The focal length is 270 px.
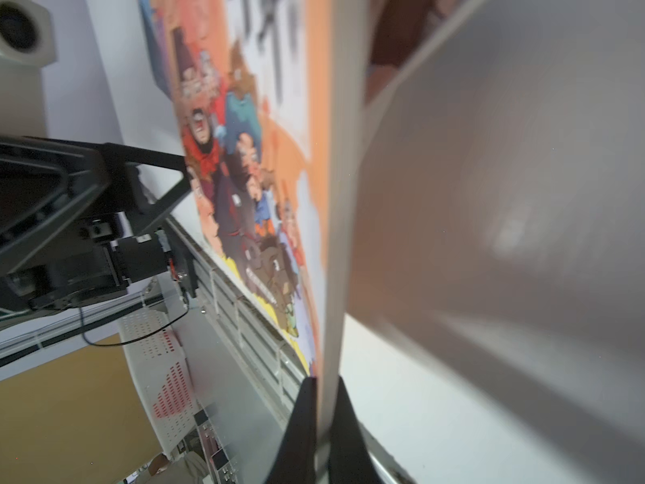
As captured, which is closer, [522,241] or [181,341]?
[522,241]

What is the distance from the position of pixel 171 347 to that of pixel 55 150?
654 millimetres

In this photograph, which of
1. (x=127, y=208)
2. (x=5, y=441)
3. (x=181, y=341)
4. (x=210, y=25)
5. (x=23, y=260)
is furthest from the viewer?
(x=5, y=441)

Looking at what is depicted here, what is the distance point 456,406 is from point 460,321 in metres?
0.034

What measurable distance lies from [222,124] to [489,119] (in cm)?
10.0

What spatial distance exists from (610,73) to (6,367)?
3.283 ft

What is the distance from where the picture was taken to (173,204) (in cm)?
20.5

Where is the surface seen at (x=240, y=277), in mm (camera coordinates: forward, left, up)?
(158, 48, -19)

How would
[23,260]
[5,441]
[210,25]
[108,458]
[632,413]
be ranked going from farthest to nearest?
[108,458] > [5,441] > [23,260] > [210,25] > [632,413]

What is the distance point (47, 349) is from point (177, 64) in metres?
0.846

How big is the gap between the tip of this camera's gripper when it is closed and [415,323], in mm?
43

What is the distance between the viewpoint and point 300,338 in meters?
0.115

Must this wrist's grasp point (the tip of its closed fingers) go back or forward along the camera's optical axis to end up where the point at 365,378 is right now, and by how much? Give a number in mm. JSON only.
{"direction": "forward", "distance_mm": 43}

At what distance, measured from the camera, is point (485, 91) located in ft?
0.214

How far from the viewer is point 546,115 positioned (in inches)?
2.31

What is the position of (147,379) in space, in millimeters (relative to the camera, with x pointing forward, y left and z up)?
(614, 398, -292)

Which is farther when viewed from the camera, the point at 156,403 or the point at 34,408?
the point at 34,408

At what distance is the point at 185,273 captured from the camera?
0.354 metres

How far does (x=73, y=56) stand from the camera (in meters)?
0.490

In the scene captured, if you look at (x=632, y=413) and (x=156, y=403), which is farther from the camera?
(x=156, y=403)

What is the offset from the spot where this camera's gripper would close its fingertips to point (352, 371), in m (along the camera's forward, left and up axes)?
(0.051, -0.017, -0.015)

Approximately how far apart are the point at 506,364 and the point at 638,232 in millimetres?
47

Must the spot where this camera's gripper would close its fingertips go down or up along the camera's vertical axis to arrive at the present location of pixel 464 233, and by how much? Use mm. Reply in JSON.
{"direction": "up", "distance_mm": 52}

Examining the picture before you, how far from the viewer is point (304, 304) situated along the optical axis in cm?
10.4

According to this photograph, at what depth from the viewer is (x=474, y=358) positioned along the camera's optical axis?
9.1 cm

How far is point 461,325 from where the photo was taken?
0.091 meters

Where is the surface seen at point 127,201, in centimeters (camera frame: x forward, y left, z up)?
(20.4, 14.9, 2.8)
